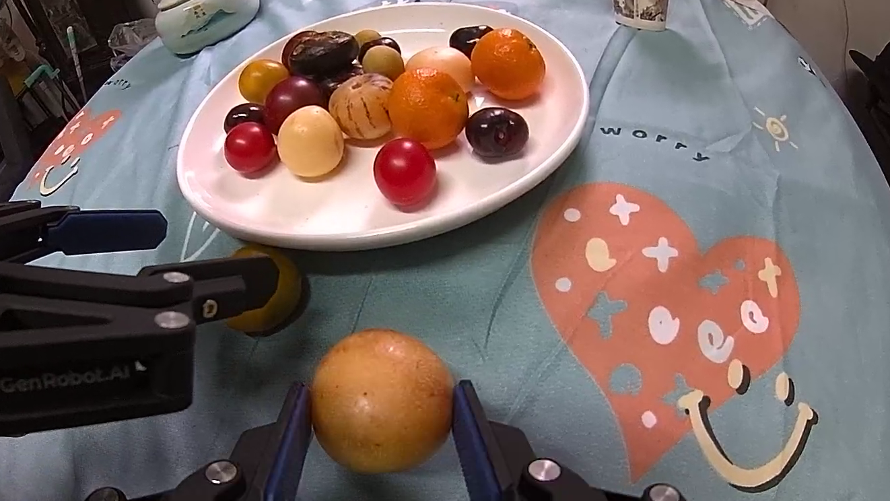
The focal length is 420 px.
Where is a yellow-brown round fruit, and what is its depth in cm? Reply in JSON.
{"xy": [380, 388], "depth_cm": 11.1}
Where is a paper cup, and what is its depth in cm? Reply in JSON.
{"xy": [645, 11], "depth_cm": 25.3}
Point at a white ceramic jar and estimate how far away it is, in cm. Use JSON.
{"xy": [215, 1], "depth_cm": 36.6}
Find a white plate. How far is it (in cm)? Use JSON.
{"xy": [339, 211], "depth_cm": 20.9}
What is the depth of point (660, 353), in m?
0.145
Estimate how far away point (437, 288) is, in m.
0.181
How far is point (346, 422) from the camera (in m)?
0.110
